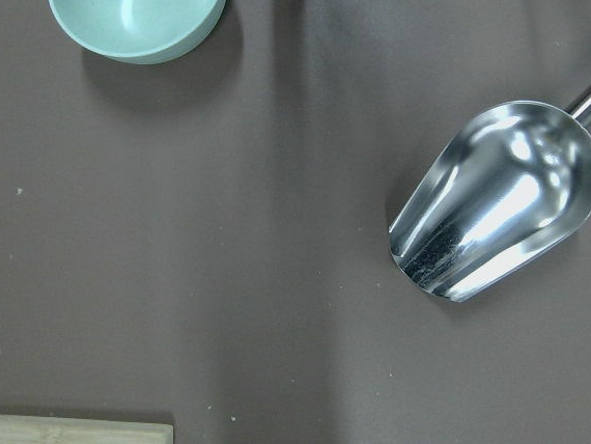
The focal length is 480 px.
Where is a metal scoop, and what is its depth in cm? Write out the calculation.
Pixel: (502, 201)
Edge pixels: (488, 110), (567, 236)
Apparent span = √((567 − 488)² + (236 − 110)²) = 149 px
Actual span ≈ 9.7 cm
Depth = focal length × actual span ÷ apparent span = 480 × 9.7 ÷ 149 = 31.2 cm
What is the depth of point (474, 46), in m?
0.37
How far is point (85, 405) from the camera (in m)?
0.36
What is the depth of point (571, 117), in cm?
30.2
